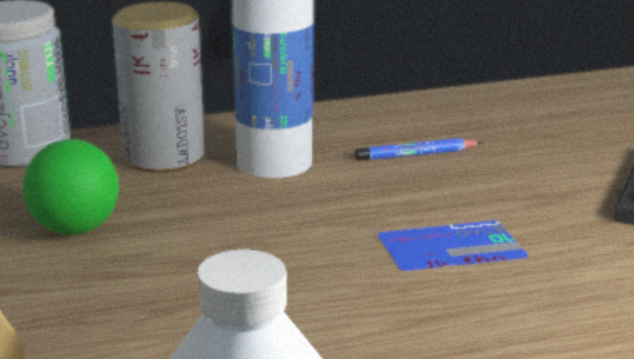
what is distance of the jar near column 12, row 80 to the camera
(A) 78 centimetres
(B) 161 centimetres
A
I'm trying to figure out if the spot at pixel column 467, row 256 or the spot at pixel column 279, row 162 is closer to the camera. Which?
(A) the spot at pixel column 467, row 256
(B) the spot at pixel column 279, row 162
A
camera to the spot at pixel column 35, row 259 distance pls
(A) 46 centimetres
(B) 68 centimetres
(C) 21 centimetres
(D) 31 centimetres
B
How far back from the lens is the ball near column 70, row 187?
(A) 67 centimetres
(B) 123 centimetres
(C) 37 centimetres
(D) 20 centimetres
A
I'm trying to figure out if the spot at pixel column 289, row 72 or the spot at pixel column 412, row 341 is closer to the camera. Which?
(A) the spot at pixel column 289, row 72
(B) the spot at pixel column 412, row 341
B
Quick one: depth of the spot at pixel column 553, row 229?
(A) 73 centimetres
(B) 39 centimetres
A
